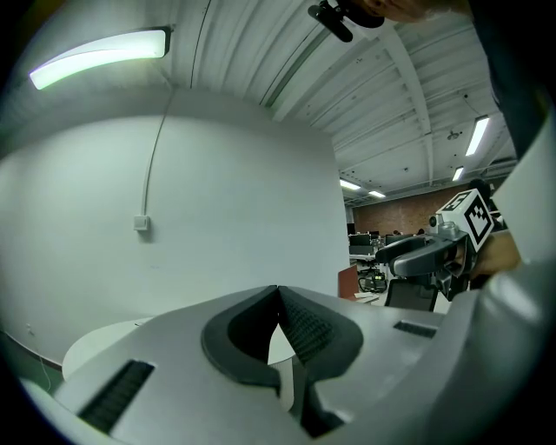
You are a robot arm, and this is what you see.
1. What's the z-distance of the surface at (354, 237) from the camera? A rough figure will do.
In this image, the depth of the surface at (354, 237) is roughly 3.4 metres.
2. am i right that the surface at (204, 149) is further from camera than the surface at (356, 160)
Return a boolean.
False
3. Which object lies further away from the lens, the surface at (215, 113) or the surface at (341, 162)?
From the camera's viewpoint, the farther of the surface at (215, 113) and the surface at (341, 162) is the surface at (341, 162).
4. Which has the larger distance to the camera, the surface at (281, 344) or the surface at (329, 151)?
Between the surface at (281, 344) and the surface at (329, 151), the object deeper in the scene is the surface at (329, 151).
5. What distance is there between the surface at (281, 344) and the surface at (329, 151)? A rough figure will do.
As the crow flies, the surface at (281, 344) to the surface at (329, 151) is 2.1 metres.
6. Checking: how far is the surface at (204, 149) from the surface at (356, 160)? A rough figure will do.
Straight-line distance, the surface at (204, 149) to the surface at (356, 160): 2.7 metres.
